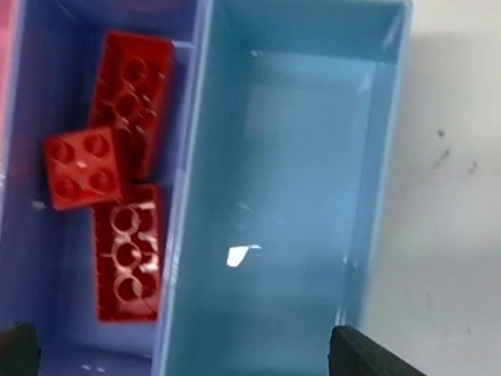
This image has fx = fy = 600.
Answer: to be horizontally centred in the photo, the small red plastic brick at (84, 160) moves right.
Which way the small red plastic brick at (84, 160) moves to reach the light blue bin at (279, 198), left or right in the image: right.
direction to move the light blue bin at (279, 198) to reach the periwinkle bin at (96, 364), left or right: left
Sliding the small red plastic brick at (84, 160) over to the periwinkle bin at (96, 364) would move it in the image in this vertical direction: down.
